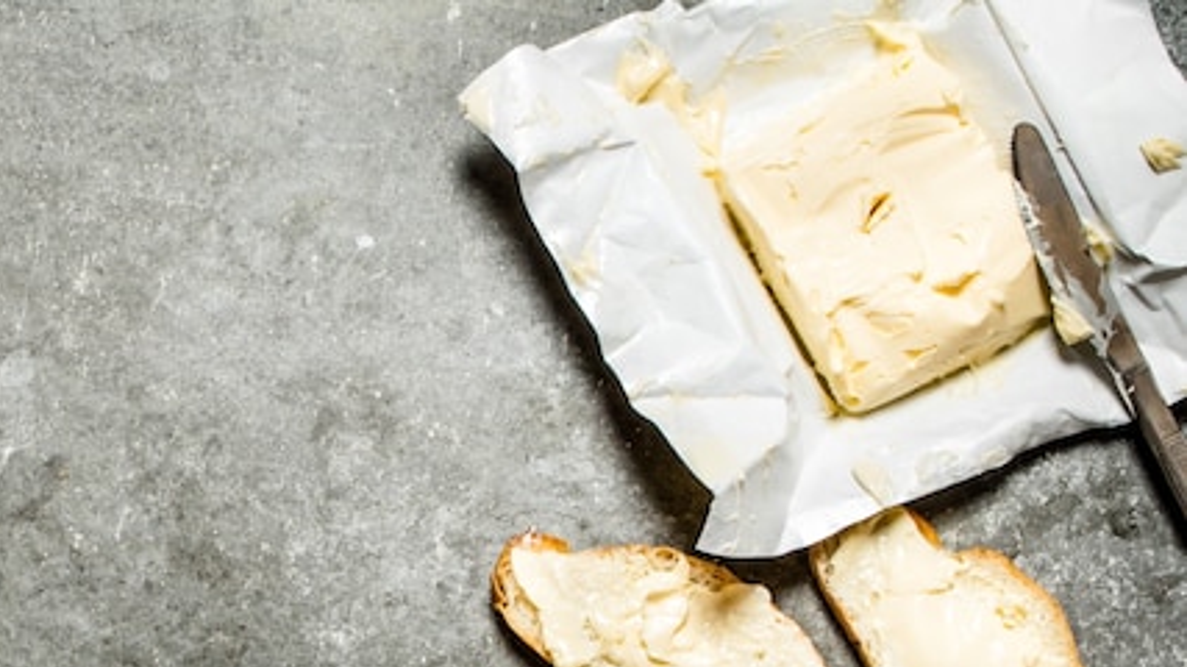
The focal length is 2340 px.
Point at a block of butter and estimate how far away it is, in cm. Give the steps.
Position in the image: (885, 226)
Opposite edges: (835, 87), (938, 379)
Size in the image = sqrt((938 - 835)^2 + (379 - 87)^2) = 310 px
Real size ≈ 9.2 cm
Distance = focal length * real size / size in the image = 2340 * 9.2 / 310 = 69.4 cm
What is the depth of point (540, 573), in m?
0.711
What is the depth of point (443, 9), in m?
0.731
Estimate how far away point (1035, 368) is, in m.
0.709
